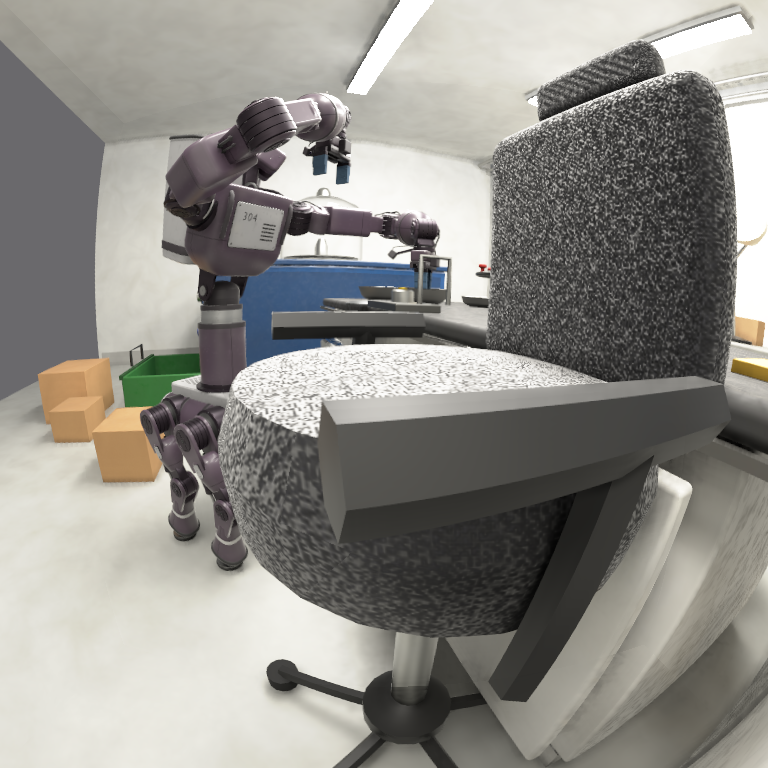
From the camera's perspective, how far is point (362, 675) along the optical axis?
31.25 inches

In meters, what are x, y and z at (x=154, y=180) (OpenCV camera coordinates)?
(-3.032, -2.689, 3.972)

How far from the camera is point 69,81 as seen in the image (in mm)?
1934

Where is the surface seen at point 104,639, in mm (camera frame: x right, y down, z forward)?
(-808, 739, 731)

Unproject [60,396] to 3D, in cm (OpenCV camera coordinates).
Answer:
(-243.5, 9.4, 218.6)

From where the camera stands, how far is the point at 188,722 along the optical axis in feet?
1.87

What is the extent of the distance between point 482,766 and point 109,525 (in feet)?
5.16

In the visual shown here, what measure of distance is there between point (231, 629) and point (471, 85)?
174.33 inches

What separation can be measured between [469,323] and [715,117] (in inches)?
23.79

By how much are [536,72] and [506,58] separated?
1.167 feet

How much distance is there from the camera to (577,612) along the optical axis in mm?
182

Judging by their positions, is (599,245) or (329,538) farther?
(599,245)

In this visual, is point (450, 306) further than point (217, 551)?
Yes

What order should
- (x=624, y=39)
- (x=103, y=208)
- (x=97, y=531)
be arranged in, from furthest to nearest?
(x=103, y=208) > (x=624, y=39) > (x=97, y=531)

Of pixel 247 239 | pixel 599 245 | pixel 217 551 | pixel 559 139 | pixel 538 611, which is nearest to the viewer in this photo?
pixel 538 611

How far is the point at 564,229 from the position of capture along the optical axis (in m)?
0.45

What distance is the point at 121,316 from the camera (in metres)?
4.28

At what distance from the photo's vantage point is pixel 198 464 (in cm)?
100.6

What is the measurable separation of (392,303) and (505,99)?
371.4 cm

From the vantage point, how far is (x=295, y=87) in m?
3.10

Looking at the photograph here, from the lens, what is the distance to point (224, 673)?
74.1cm

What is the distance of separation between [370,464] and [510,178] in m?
0.60

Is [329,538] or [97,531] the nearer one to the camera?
[329,538]
